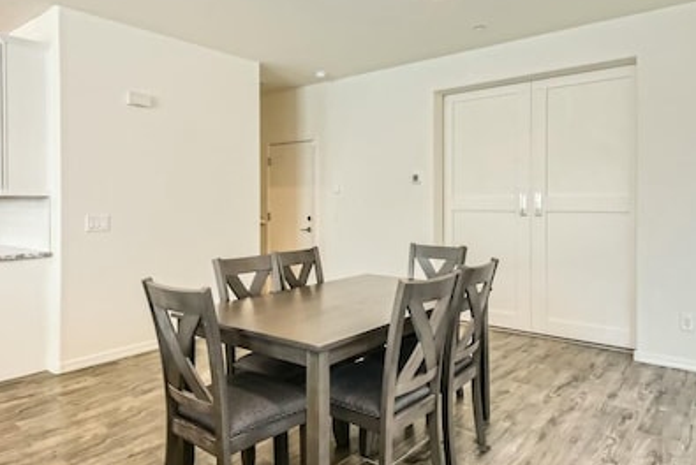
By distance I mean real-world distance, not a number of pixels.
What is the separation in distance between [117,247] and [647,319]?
4047 millimetres

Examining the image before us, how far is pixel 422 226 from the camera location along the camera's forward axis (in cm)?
511

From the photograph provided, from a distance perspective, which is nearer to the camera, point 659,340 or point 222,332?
point 222,332

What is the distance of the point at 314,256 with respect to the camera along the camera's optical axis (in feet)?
10.6

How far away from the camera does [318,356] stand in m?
1.80

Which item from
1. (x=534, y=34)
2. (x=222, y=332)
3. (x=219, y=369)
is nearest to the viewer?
(x=219, y=369)

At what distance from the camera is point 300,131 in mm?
6130

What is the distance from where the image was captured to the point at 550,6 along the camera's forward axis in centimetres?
356

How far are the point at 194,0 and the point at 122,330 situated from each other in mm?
2515

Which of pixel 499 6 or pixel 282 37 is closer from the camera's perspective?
pixel 499 6

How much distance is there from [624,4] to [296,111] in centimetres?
366

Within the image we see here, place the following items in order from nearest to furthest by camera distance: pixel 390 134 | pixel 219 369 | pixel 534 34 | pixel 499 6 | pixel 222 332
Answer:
pixel 219 369 < pixel 222 332 < pixel 499 6 < pixel 534 34 < pixel 390 134

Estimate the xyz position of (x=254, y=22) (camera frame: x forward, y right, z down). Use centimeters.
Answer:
(384, -71, -160)

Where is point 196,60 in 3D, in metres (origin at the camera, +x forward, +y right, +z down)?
(4.46, -1.32, -1.51)

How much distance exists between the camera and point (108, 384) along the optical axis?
350cm

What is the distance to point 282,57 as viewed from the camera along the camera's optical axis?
15.8 ft

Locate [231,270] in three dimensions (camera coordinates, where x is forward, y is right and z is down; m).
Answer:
(2.75, -0.62, 0.20)

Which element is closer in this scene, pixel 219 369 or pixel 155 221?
pixel 219 369

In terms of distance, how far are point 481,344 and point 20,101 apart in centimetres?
349

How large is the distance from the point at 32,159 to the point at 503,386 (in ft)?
11.9

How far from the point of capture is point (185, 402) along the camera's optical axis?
6.24 ft

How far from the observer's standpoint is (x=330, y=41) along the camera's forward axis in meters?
4.34

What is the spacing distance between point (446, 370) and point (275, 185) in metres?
4.54
